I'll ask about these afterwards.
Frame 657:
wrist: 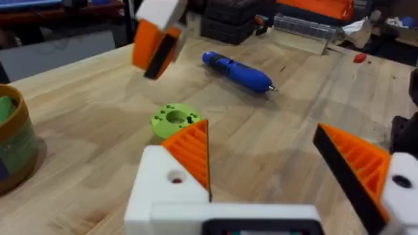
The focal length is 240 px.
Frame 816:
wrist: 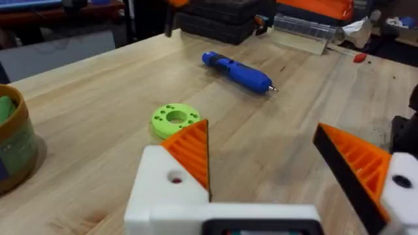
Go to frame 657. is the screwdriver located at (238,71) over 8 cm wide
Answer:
No
